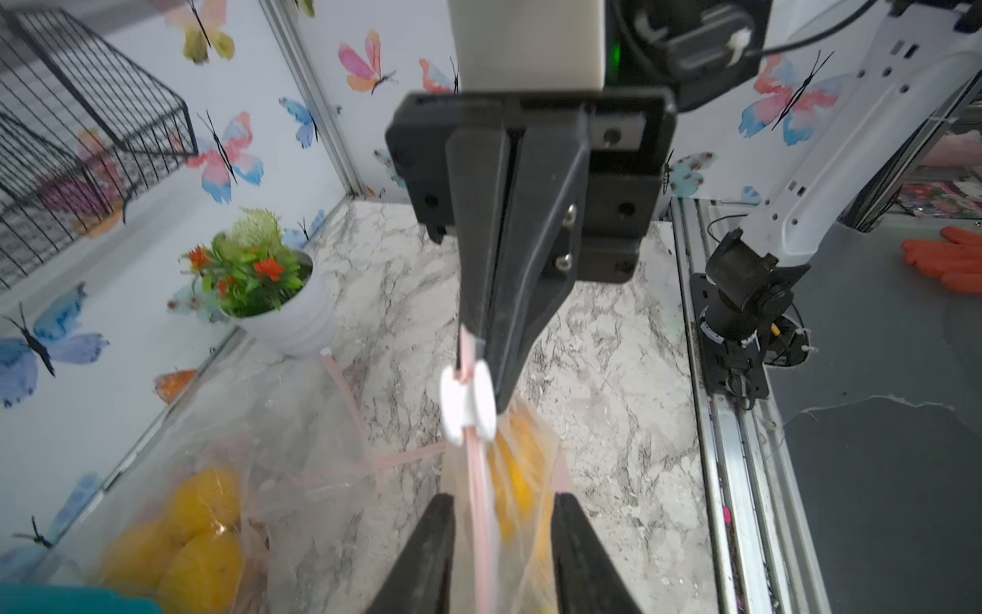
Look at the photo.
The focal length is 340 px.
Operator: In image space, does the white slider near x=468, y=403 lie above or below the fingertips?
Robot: Above.
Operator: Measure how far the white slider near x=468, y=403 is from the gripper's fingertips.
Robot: 1.3in.
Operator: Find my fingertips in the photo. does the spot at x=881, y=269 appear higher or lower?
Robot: Higher.
